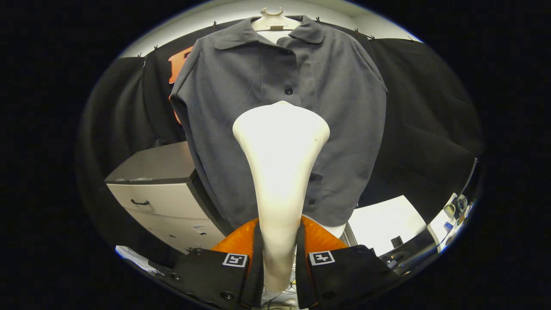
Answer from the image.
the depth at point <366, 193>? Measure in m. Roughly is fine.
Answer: Roughly 1.21 m
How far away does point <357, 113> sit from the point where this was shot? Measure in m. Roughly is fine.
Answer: Roughly 0.25 m
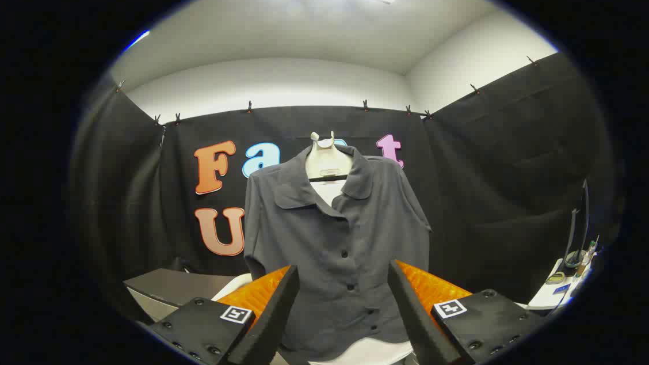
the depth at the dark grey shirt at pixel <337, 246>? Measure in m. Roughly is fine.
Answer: Roughly 0.41 m
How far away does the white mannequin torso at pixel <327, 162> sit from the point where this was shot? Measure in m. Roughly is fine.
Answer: Roughly 0.49 m
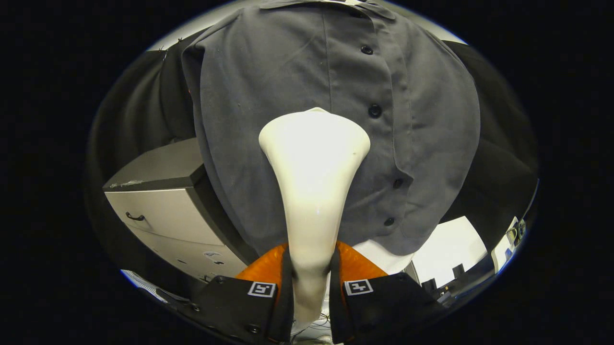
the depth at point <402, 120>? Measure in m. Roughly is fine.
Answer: Roughly 0.15 m
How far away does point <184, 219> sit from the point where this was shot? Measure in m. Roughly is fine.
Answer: Roughly 0.19 m
